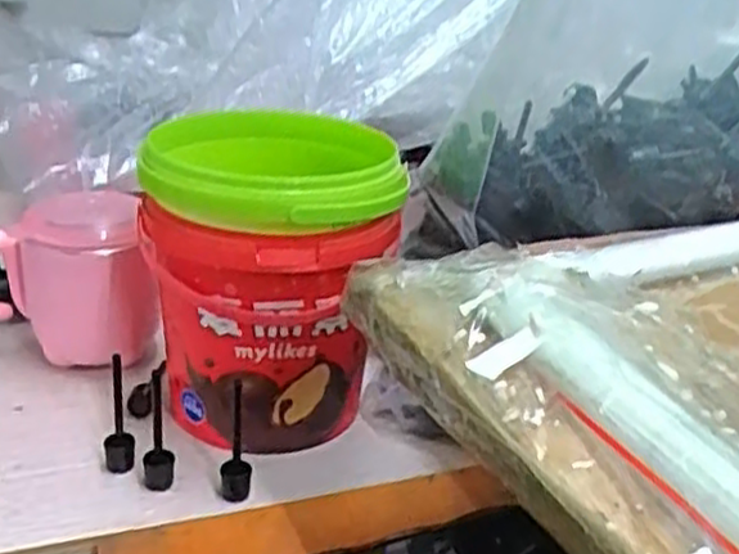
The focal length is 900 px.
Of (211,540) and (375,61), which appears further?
(375,61)

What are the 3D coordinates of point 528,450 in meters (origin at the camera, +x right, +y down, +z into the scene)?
(0.046, 0.050, 0.261)

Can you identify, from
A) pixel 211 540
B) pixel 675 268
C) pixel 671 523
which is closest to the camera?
pixel 671 523

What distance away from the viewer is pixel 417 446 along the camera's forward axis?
19.35 inches

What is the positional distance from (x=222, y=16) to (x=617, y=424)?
56.7 centimetres

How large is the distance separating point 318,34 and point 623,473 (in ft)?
1.217

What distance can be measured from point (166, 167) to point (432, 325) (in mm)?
176

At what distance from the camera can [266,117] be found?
514mm

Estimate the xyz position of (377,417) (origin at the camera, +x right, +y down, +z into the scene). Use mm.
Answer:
(4, 80, 518)

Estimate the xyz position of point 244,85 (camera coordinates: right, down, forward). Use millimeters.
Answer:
(-80, -123, 578)

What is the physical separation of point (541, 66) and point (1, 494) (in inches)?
14.01

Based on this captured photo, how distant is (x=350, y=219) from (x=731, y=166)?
18.9 centimetres

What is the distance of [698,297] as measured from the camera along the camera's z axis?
35.2 centimetres

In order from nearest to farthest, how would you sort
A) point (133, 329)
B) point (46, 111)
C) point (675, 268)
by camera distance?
point (675, 268)
point (133, 329)
point (46, 111)

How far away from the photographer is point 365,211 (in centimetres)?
42.8

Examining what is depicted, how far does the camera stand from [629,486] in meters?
0.238

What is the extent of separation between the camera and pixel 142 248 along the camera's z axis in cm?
49.8

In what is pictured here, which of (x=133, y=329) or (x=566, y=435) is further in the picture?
(x=133, y=329)

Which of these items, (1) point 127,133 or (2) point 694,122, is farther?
(1) point 127,133

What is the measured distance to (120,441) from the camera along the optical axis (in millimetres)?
455

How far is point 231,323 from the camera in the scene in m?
0.435

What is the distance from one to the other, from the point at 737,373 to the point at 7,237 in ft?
1.311

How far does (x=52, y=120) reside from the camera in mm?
608
